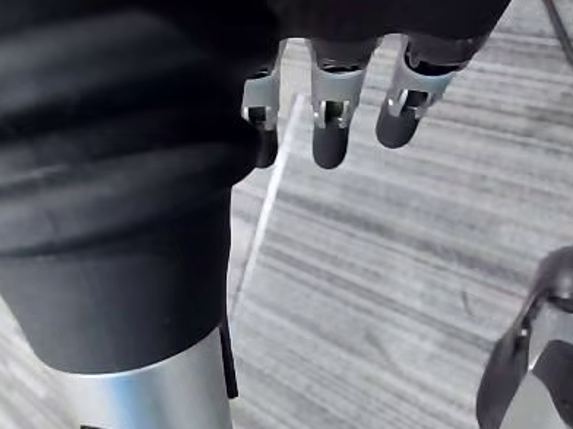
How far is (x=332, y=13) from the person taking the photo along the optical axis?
83 mm

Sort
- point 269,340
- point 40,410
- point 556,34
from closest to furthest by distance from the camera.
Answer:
point 556,34 → point 269,340 → point 40,410

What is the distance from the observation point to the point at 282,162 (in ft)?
1.88

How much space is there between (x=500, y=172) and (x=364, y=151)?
0.458ft

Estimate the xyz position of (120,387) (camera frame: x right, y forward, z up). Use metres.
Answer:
(-0.022, 0.057, -0.023)

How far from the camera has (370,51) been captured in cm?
12.9

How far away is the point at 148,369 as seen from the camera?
0.06 metres

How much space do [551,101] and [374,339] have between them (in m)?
0.29

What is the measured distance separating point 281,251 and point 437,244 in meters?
0.19

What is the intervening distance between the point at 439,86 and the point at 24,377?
0.97 m

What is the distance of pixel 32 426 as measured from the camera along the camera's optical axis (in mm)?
815

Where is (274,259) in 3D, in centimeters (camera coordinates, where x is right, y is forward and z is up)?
(-1.6, 57.1, -5.8)

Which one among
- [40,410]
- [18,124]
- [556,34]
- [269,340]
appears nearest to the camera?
[18,124]

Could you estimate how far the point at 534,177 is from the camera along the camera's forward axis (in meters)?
0.44

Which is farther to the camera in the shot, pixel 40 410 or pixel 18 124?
pixel 40 410

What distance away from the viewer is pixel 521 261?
0.44 metres

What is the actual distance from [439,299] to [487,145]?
161 mm

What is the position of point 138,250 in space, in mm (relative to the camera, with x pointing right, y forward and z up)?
(-18, 52, -4)

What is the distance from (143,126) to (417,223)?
462 millimetres

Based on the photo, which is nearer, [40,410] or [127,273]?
[127,273]

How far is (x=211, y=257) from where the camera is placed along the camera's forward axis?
0.06 metres

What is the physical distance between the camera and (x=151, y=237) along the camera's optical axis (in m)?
0.05
